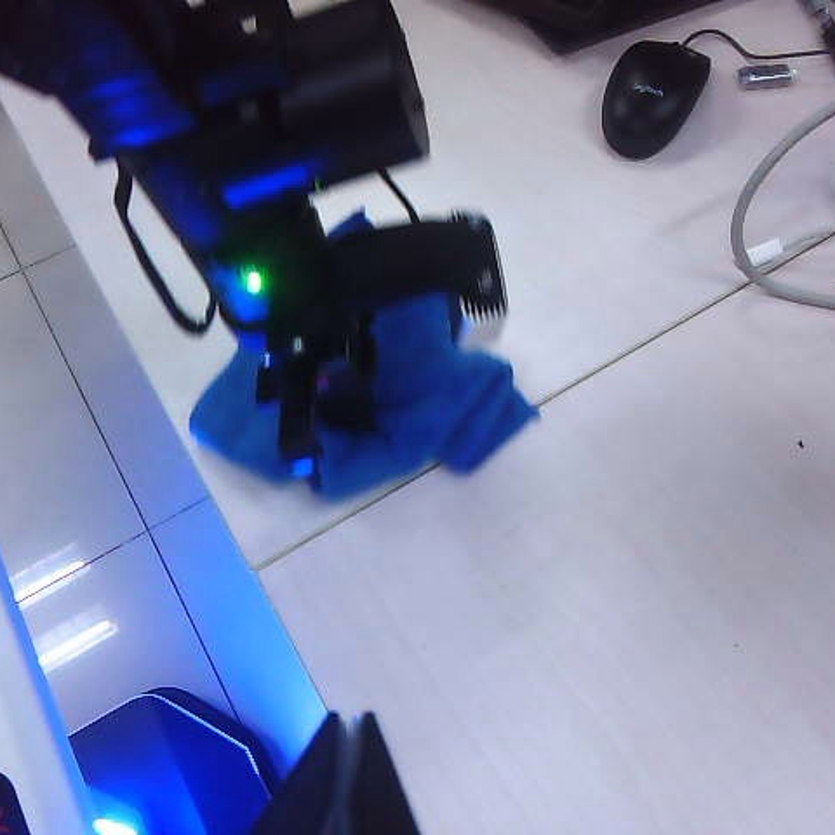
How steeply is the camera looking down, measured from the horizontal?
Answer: 62 deg
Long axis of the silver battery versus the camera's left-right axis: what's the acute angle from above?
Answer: 2 deg
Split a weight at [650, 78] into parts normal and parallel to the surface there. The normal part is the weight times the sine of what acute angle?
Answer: 80 deg
